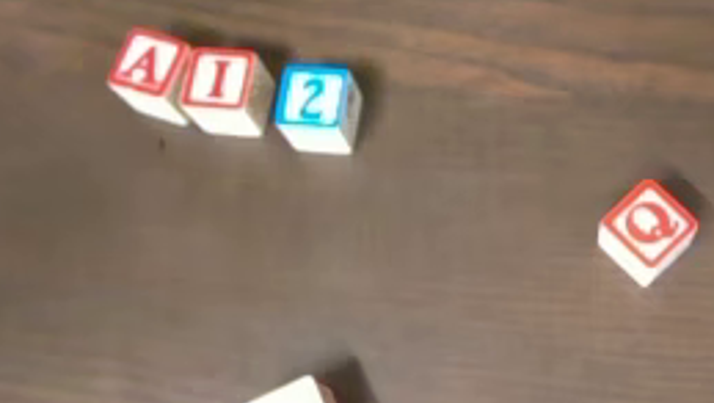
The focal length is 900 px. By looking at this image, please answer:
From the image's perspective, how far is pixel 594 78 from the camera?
1.363ft

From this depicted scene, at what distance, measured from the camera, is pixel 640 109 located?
1.329 ft

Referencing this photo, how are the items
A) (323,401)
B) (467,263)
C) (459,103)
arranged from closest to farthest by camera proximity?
(323,401), (467,263), (459,103)

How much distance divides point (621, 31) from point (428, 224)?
132 mm

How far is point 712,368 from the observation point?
0.361m

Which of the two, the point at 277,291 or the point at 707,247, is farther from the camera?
the point at 277,291

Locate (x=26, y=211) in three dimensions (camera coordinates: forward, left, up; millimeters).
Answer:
(459, 154, -5)

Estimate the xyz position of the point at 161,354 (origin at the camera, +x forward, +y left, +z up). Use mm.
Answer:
(420, 85, -69)

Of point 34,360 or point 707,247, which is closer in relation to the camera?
point 707,247

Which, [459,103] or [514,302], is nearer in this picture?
[514,302]

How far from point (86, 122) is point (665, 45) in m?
0.284

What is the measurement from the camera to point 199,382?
0.411 metres

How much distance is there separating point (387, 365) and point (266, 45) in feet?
0.564

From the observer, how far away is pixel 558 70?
421mm

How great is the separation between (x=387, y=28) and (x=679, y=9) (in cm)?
14.3

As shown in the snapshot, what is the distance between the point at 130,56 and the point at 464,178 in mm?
163

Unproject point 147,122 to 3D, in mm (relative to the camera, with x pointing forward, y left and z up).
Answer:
(460, 98, 38)

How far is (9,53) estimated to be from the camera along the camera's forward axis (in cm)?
49.0

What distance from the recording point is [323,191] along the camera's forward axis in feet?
1.403

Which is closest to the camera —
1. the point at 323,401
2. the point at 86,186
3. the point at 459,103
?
the point at 323,401

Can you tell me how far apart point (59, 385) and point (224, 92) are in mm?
150

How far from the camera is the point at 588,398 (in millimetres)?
369

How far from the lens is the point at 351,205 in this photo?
1.385 ft
